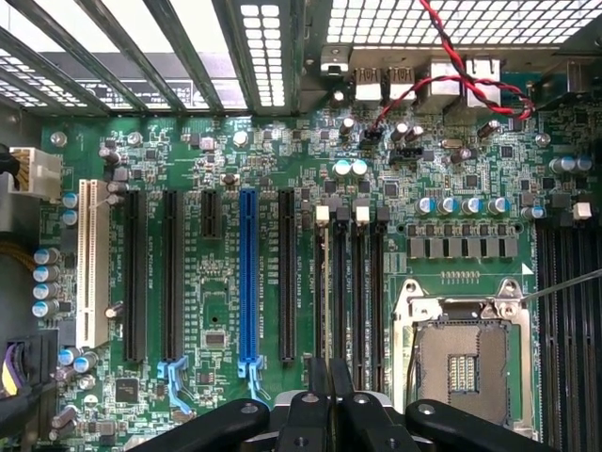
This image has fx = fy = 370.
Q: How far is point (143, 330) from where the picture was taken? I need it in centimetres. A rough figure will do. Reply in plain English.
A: Measured from the camera, point (143, 330) is 20 centimeters away.
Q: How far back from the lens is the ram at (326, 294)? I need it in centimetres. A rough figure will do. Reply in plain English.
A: From where the picture was taken, the ram at (326, 294) is about 20 centimeters away.
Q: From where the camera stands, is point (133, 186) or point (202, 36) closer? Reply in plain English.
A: The nearer to the camera, of point (133, 186) and point (202, 36), is point (202, 36).
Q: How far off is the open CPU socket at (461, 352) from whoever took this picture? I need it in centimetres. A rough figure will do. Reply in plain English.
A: Measured from the camera, the open CPU socket at (461, 352) is 20 centimeters away.
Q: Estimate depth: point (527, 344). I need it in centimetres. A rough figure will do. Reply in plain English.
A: Looking through the camera, point (527, 344) is about 20 centimeters away.
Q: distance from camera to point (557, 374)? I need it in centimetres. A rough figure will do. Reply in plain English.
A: Looking through the camera, point (557, 374) is about 20 centimeters away.
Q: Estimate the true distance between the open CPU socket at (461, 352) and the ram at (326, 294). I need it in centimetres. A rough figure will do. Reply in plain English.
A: The distance of the open CPU socket at (461, 352) from the ram at (326, 294) is about 8 centimeters.
